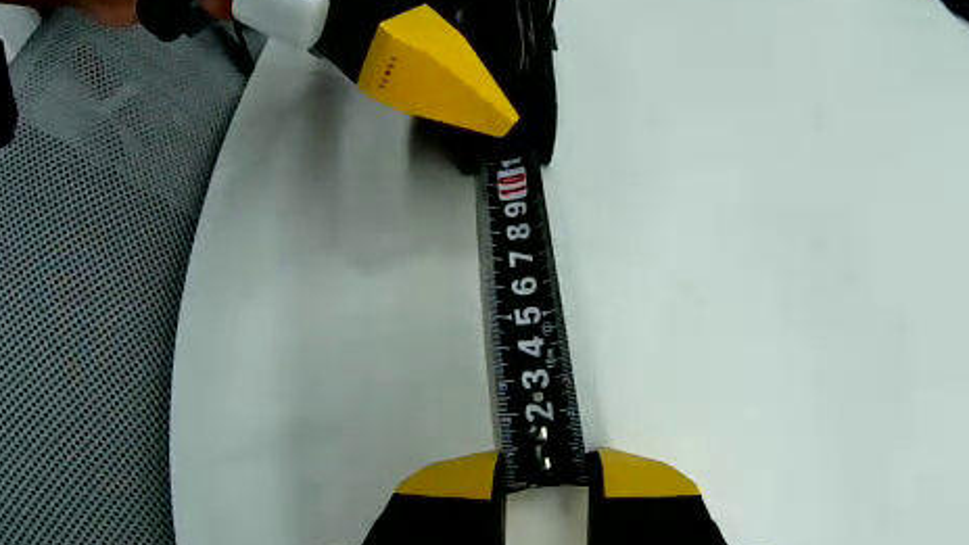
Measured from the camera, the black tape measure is 4.2 inches away.
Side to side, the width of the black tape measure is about 0.8 inches.
